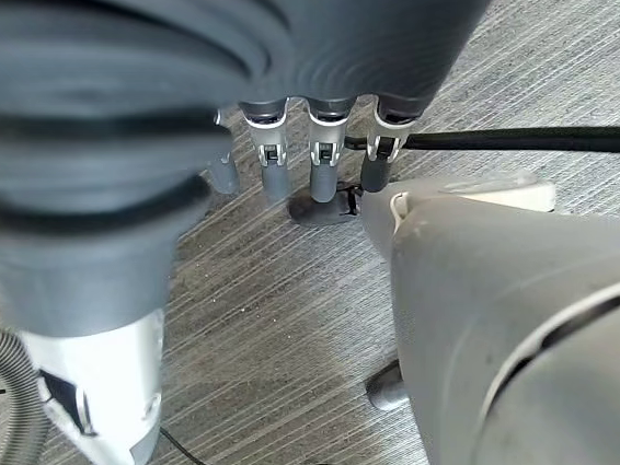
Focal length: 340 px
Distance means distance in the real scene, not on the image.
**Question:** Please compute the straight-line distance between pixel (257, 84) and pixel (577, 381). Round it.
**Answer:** 0.10 m

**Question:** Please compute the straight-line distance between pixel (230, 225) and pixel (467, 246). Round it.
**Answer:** 0.46 m

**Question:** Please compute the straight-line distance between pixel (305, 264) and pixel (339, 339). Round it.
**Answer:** 0.14 m

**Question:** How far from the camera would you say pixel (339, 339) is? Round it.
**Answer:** 0.59 m

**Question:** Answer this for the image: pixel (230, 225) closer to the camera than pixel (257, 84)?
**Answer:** no

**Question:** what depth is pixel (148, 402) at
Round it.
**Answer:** 0.08 m

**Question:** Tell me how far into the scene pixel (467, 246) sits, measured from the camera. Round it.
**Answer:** 0.15 m

